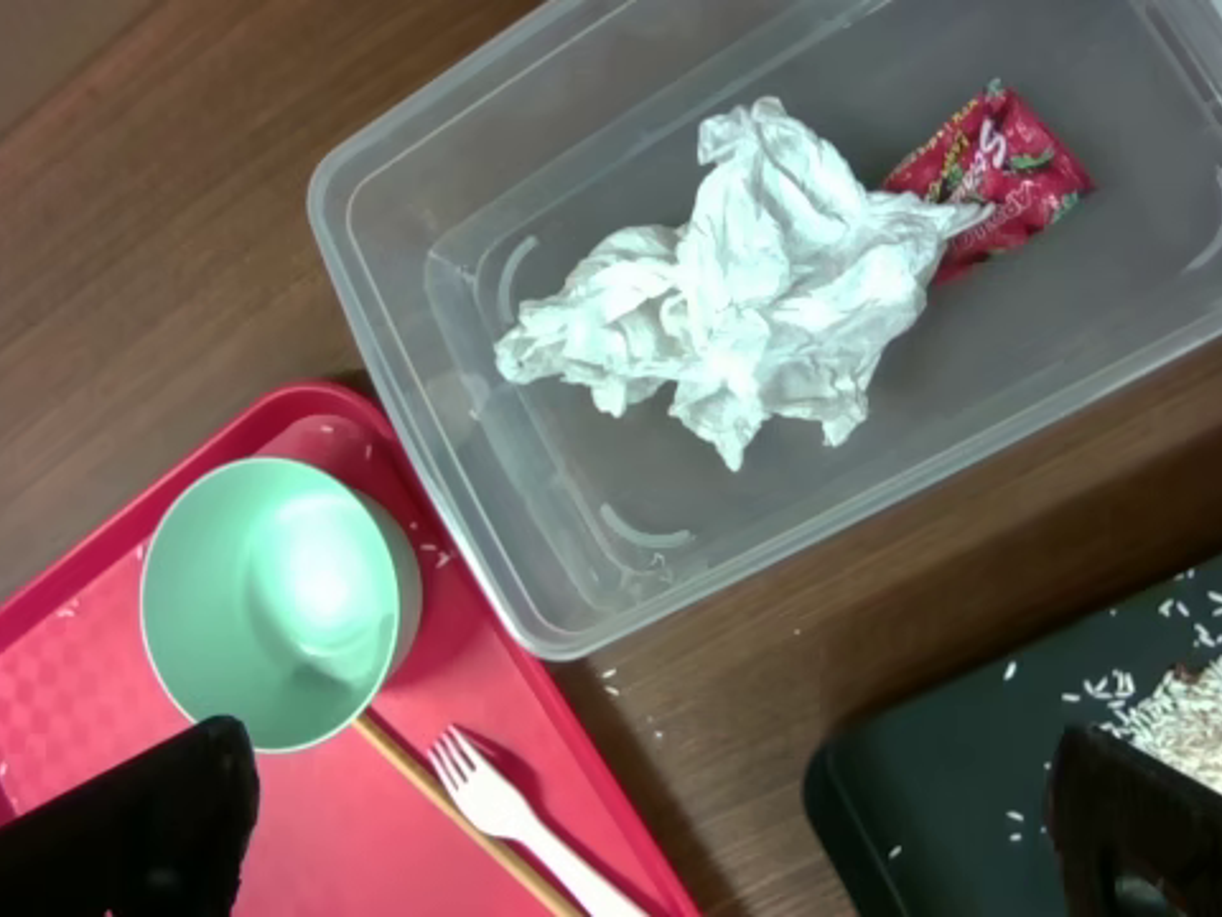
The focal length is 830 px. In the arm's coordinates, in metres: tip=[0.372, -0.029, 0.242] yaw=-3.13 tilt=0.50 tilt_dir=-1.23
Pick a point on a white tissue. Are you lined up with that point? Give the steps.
White tissue: at (749, 304)
Where the gripper would land: (759, 568)
Gap right in the picture ~ -0.002 m
Gap up in the picture ~ 0.100 m
Picture right, in the arm's axes = (cos(yaw), sin(yaw)) = (cos(-3.13), sin(-3.13)) = (-1.000, -0.012)
Picture up, in the arm's axes = (-sin(yaw), cos(yaw)) = (0.012, -1.000)
Move = gap right * picture right + gap up * picture up = -0.002 * (-1.000, -0.012) + 0.100 * (0.012, -1.000) = (0.003, -0.100) m
Goal = tip + move = (0.372, -0.029) + (0.003, -0.100) = (0.375, -0.129) m
Length of the move = sqrt(0.003**2 + (-0.100)**2) = 0.100 m
Lined up (within 0.02 m)? 0.100 >= 0.02, so no
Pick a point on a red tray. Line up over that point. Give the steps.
Red tray: at (42, 704)
Where the gripper would land: (759, 568)
Gap right in the picture ~ -0.355 m
Gap up in the picture ~ -0.076 m
Picture right, in the arm's axes = (cos(yaw), sin(yaw)) = (cos(-3.13), sin(-3.13)) = (-1.000, -0.012)
Picture up, in the arm's axes = (-sin(yaw), cos(yaw)) = (0.012, -1.000)
Move = gap right * picture right + gap up * picture up = -0.355 * (-1.000, -0.012) + (-0.076) * (0.012, -1.000) = (0.354, 0.080) m
Goal = tip + move = (0.372, -0.029) + (0.354, 0.080) = (0.726, 0.051) m
Length of the move = sqrt(0.354**2 + 0.080**2) = 0.363 m
Lined up before the move (within 0.02 m)? 0.363 >= 0.02, so no
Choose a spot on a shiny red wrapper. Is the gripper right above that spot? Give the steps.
Shiny red wrapper: at (994, 161)
Where the gripper would land: (759, 568)
Gap right in the picture ~ 0.088 m
Gap up in the picture ~ 0.155 m
Picture right, in the arm's axes = (cos(yaw), sin(yaw)) = (cos(-3.13), sin(-3.13)) = (-1.000, -0.012)
Picture up, in the arm's axes = (-sin(yaw), cos(yaw)) = (0.012, -1.000)
Move = gap right * picture right + gap up * picture up = 0.088 * (-1.000, -0.012) + 0.155 * (0.012, -1.000) = (-0.086, -0.156) m
Goal = tip + move = (0.372, -0.029) + (-0.086, -0.156) = (0.286, -0.185) m
Length of the move = sqrt((-0.086)**2 + (-0.156)**2) = 0.178 m
Lined up (within 0.02 m)? 0.178 >= 0.02, so no
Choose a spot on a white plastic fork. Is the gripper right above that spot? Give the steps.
White plastic fork: at (490, 801)
Where the gripper would land: (759, 568)
Gap right in the picture ~ -0.116 m
Gap up in the picture ~ -0.103 m
Picture right, in the arm's axes = (cos(yaw), sin(yaw)) = (cos(-3.13), sin(-3.13)) = (-1.000, -0.012)
Picture up, in the arm's axes = (-sin(yaw), cos(yaw)) = (0.012, -1.000)
Move = gap right * picture right + gap up * picture up = -0.116 * (-1.000, -0.012) + (-0.103) * (0.012, -1.000) = (0.115, 0.104) m
Goal = tip + move = (0.372, -0.029) + (0.115, 0.104) = (0.487, 0.075) m
Length of the move = sqrt(0.115**2 + 0.104**2) = 0.155 m
Lined up (within 0.02 m)? 0.155 >= 0.02, so no
